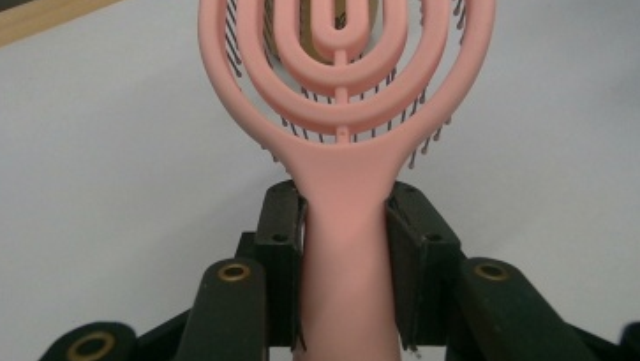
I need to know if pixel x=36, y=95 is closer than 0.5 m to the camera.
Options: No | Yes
Yes
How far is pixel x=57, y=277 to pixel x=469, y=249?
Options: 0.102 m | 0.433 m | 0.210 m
0.210 m
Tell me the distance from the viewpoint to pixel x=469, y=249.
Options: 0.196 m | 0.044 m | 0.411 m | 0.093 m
0.196 m
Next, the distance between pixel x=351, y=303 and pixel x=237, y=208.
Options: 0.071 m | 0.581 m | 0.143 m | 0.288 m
0.143 m
